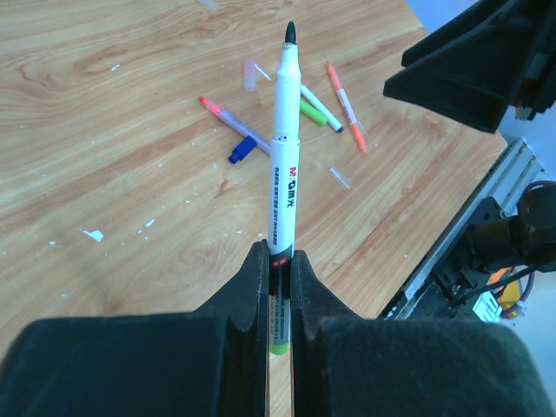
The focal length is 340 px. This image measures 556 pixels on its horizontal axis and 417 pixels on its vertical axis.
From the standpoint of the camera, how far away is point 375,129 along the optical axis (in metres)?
0.45

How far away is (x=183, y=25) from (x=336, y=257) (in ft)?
0.97

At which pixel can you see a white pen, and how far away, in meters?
[285, 165], 0.113 meters

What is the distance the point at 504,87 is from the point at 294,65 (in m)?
0.17

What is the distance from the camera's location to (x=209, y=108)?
1.112 feet

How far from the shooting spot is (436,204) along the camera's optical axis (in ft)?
1.51

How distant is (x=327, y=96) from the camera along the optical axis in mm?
428

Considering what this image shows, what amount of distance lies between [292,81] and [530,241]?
0.38 metres

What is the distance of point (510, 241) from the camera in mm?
400

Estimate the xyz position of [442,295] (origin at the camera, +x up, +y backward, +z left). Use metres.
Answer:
(-0.103, -0.413, -0.195)

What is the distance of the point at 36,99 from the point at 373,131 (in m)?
0.36

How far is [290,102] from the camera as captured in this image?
0.349 feet

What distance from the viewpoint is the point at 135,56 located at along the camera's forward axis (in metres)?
0.32

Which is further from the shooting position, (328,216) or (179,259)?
(328,216)

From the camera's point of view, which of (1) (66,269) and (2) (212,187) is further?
(2) (212,187)

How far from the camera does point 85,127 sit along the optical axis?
28.3 centimetres

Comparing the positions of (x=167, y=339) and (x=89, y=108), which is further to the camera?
(x=89, y=108)

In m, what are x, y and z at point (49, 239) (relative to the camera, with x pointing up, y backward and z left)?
(-0.020, -0.248, 0.173)
